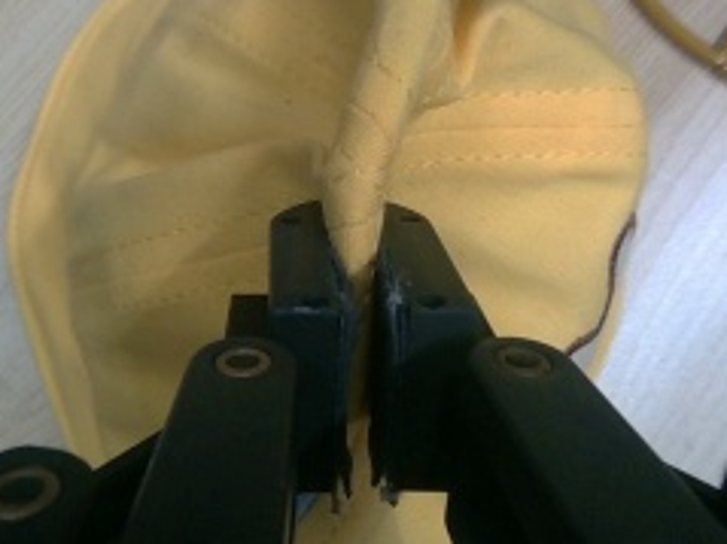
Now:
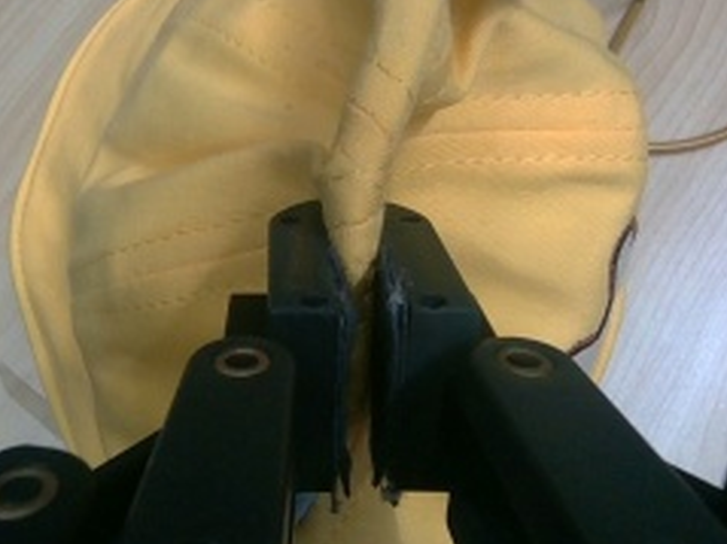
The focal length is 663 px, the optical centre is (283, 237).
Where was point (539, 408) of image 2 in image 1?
on the gripper
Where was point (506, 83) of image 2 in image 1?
moved
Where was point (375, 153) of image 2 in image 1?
moved
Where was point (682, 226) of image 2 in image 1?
out of view
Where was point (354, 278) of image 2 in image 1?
moved
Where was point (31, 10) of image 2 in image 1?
out of view
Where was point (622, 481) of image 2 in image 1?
on the gripper
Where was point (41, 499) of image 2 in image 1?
on the gripper
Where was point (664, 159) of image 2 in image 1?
out of view
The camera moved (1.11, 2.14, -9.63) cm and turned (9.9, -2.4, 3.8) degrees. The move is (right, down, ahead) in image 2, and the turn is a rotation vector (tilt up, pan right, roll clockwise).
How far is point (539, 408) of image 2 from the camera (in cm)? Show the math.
Match in image 1: it moves with the camera, so can't triangulate
Depth ≈ 6.5 cm
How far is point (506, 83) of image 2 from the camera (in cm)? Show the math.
Match in image 1: it moved, so can't triangulate
Depth ≈ 13.6 cm
